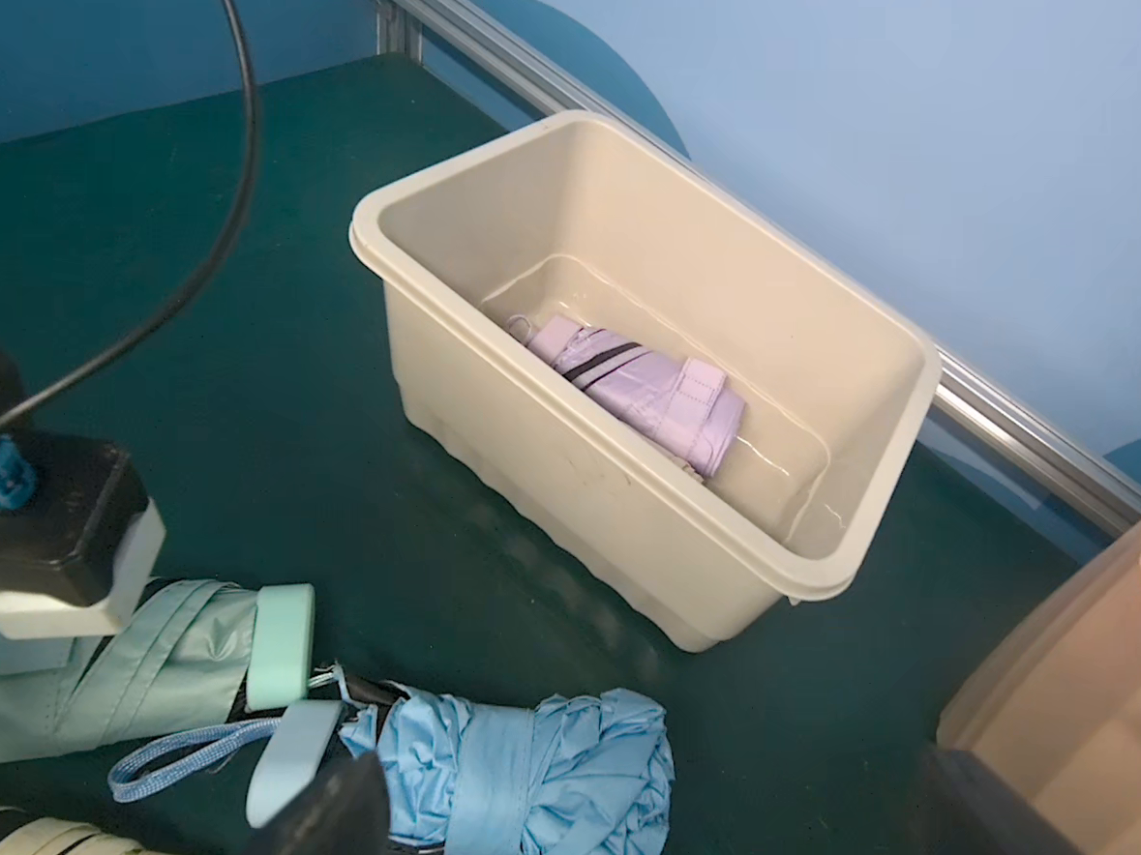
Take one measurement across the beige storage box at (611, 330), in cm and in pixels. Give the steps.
Real size ~ 29.5 cm
Edges: (422, 171), (867, 545)
Size in pixels = sqrt((867 - 422)**2 + (545 - 171)**2) = 581 px
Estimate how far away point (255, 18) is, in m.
0.563
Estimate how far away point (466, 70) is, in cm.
65.2
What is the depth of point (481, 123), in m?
0.681
